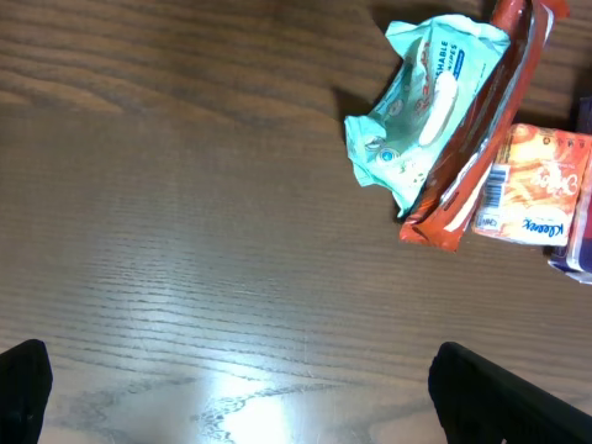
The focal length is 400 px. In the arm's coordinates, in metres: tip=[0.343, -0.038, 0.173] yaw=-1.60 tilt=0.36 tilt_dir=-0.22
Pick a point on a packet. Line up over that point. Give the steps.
Packet: at (534, 179)
Where the gripper would land: (217, 244)
Gap right in the image ~ 0.199 m
Gap up in the image ~ 0.047 m
Image right, in the arm's axes = (cos(yaw), sin(yaw)) = (cos(-1.60), sin(-1.60)) = (-0.029, -1.000)
Image up, in the arm's axes = (-sin(yaw), cos(yaw)) = (1.000, -0.029)
Move = gap right * image right + gap up * image up = 0.199 * (-0.029, -1.000) + 0.047 * (1.000, -0.029) = (0.041, -0.200) m
New position = tip + move = (0.343, -0.038) + (0.041, -0.200) = (0.384, -0.238) m
Distance to move = sqrt(0.041**2 + (-0.200)**2) = 0.204 m
Lined up before the move (within 0.02 m)? 0.204 >= 0.02, so no
